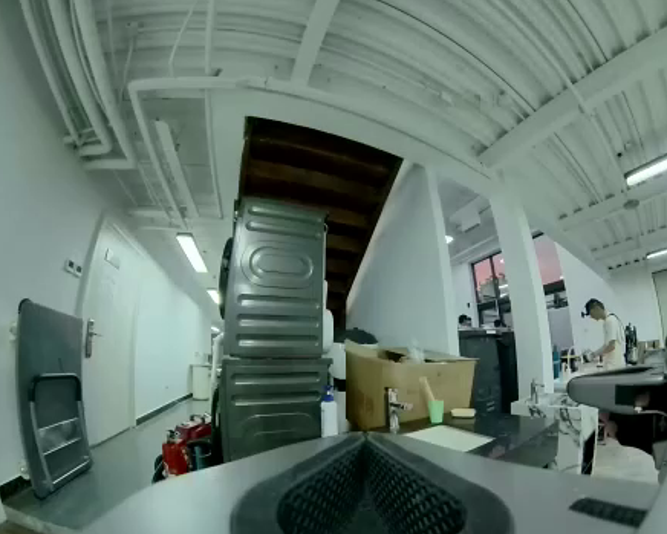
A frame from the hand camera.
[INFO] estimated depth of the spot at (380, 369): 97cm
[INFO] the spot at (161, 426) observed depth: 214cm
[INFO] camera range to the spot at (292, 237): 129cm
[INFO] farther one between the spot at (422, 308) and the spot at (543, 169): The spot at (543, 169)
[INFO] the spot at (195, 439) range from camera: 106cm
[INFO] depth reading for the spot at (366, 291): 269cm
